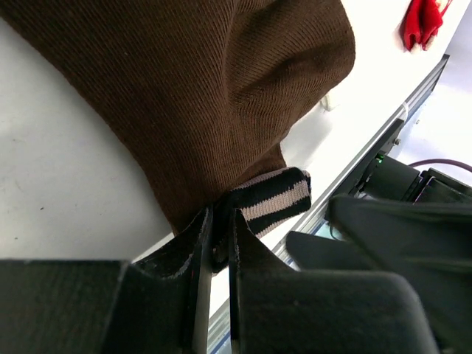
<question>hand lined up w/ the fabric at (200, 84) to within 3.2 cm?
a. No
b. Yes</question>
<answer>a</answer>
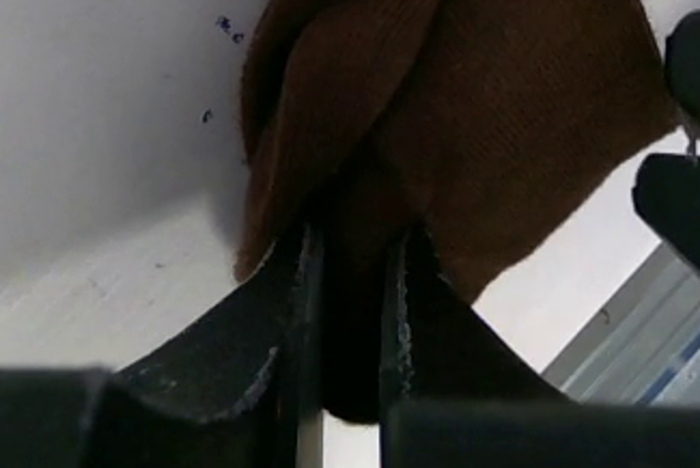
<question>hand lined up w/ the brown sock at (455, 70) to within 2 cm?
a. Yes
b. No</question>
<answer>b</answer>
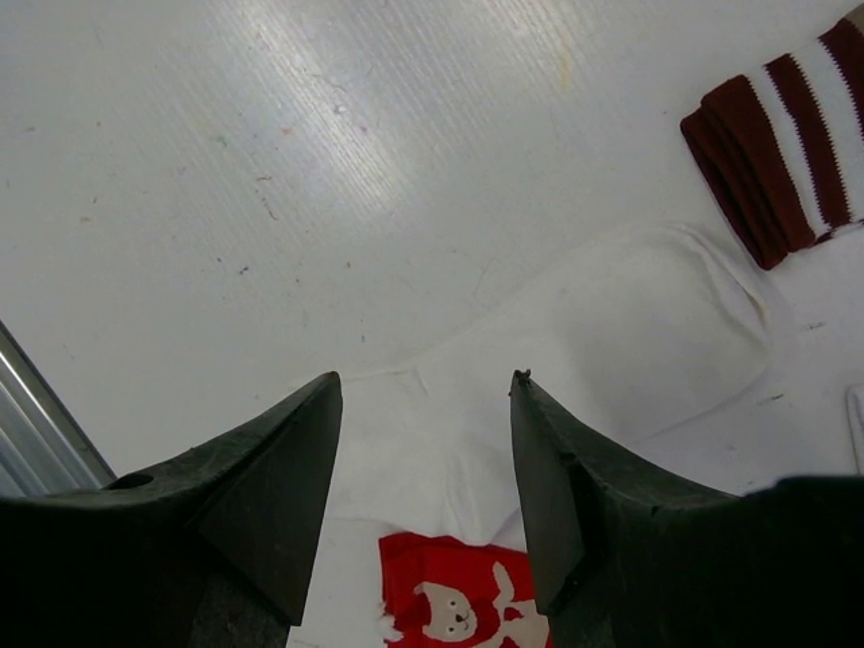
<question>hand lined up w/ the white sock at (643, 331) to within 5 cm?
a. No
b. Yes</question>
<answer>a</answer>
